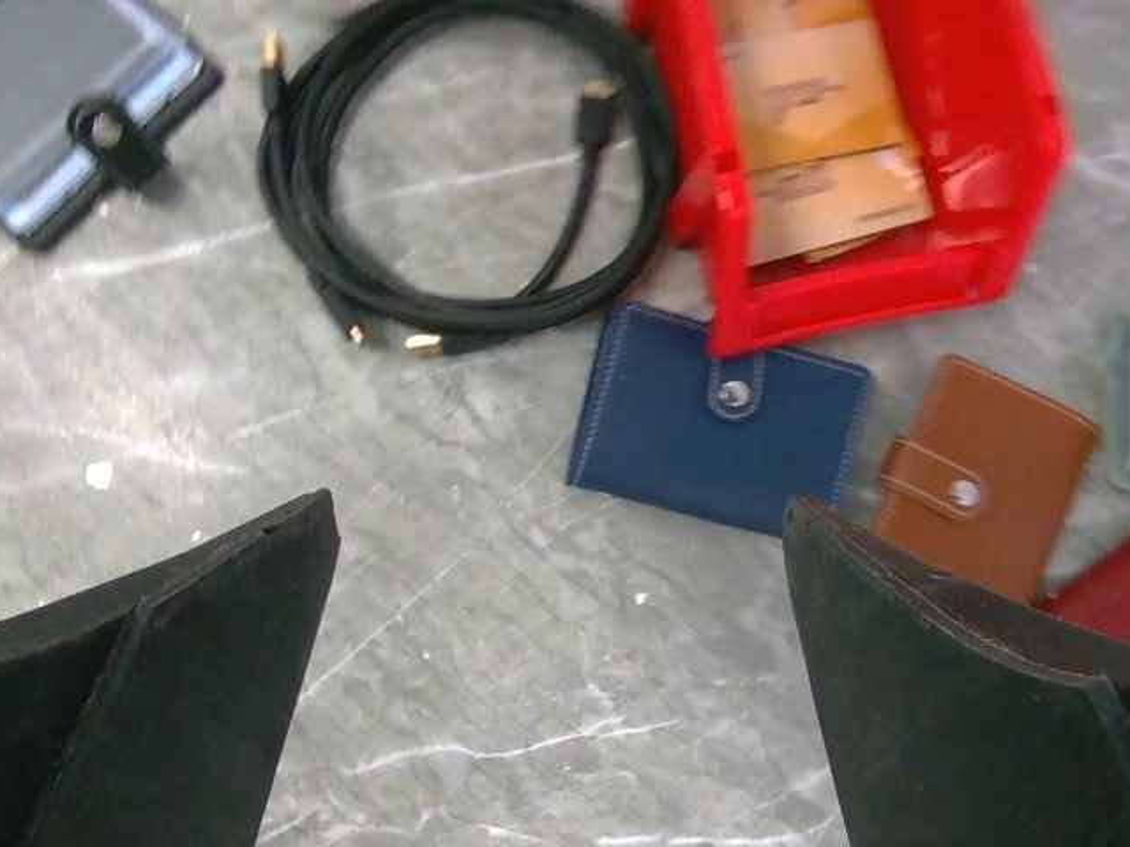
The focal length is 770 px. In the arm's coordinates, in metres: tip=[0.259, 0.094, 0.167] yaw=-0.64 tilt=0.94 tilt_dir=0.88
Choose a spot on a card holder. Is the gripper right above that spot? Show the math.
Card holder: at (712, 436)
Where the gripper would land: (542, 493)
Error right in the image ~ 0.065 m
Error up in the image ~ 0.022 m
Image right, in the arm's axes = (cos(yaw), sin(yaw)) = (cos(-0.64), sin(-0.64)) = (0.802, -0.597)
Image up, in the arm's axes = (-sin(yaw), cos(yaw)) = (0.597, 0.802)
Move = error right * image right + error up * image up = 0.065 * (0.802, -0.597) + 0.022 * (0.597, 0.802) = (0.065, -0.021) m
Goal = tip + move = (0.259, 0.094) + (0.065, -0.021) = (0.324, 0.073) m
Length of the move = sqrt(0.065**2 + (-0.021)**2) = 0.068 m
Lined up (within 0.02 m)? 0.068 >= 0.02, so no
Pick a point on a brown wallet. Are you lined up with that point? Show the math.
Brown wallet: at (984, 468)
Where the gripper would land: (542, 493)
Error right in the image ~ 0.177 m
Error up in the image ~ 0.011 m
Image right, in the arm's axes = (cos(yaw), sin(yaw)) = (cos(-0.64), sin(-0.64)) = (0.802, -0.597)
Image up, in the arm's axes = (-sin(yaw), cos(yaw)) = (0.597, 0.802)
Move = error right * image right + error up * image up = 0.177 * (0.802, -0.597) + 0.011 * (0.597, 0.802) = (0.149, -0.097) m
Goal = tip + move = (0.259, 0.094) + (0.149, -0.097) = (0.408, -0.003) m
Length of the move = sqrt(0.149**2 + (-0.097)**2) = 0.178 m
Lined up (within 0.02 m)? 0.178 >= 0.02, so no
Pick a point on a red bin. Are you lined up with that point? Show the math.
Red bin: at (968, 60)
Where the gripper would land: (542, 493)
Error right in the image ~ 0.153 m
Error up in the image ~ 0.159 m
Image right, in the arm's axes = (cos(yaw), sin(yaw)) = (cos(-0.64), sin(-0.64)) = (0.802, -0.597)
Image up, in the arm's axes = (-sin(yaw), cos(yaw)) = (0.597, 0.802)
Move = error right * image right + error up * image up = 0.153 * (0.802, -0.597) + 0.159 * (0.597, 0.802) = (0.218, 0.036) m
Goal = tip + move = (0.259, 0.094) + (0.218, 0.036) = (0.477, 0.130) m
Length of the move = sqrt(0.218**2 + 0.036**2) = 0.221 m
Lined up (within 0.02 m)? 0.221 >= 0.02, so no
